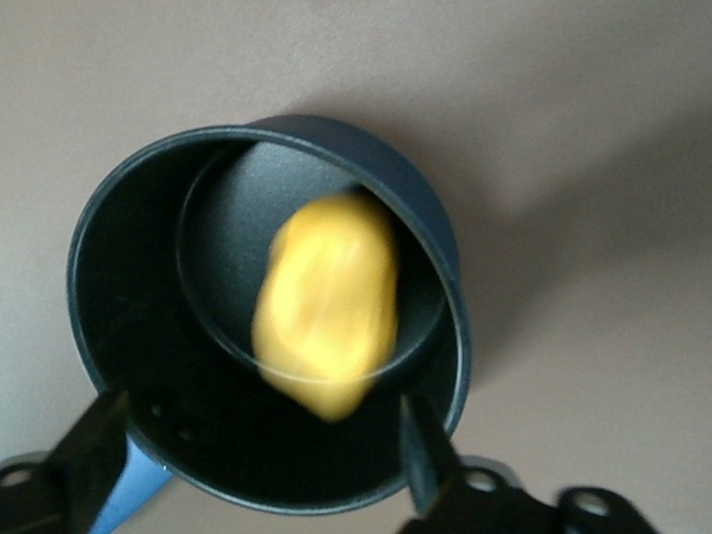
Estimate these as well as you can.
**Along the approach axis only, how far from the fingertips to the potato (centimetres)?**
6.9 cm

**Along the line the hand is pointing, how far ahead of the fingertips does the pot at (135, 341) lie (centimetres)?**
9.9 cm

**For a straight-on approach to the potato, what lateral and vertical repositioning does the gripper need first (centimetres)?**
right 2.2 cm, up 1.4 cm

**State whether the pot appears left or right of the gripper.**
left

